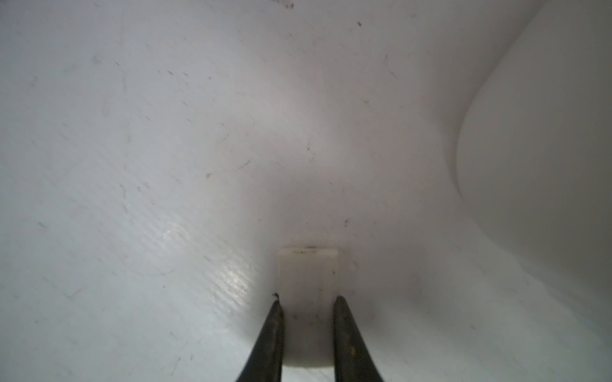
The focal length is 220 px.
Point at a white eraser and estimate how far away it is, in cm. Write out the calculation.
Position in the image: (315, 299)
Edge pixels: (282, 307), (332, 307)
Size in pixels = 332 − 282 = 50 px
Actual size ≈ 2.1 cm
Distance = focal length × actual size / size in pixels = 220 × 2.1 / 50 = 9.2 cm
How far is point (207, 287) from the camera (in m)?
0.095
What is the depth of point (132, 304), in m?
0.095
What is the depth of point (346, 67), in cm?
8.8
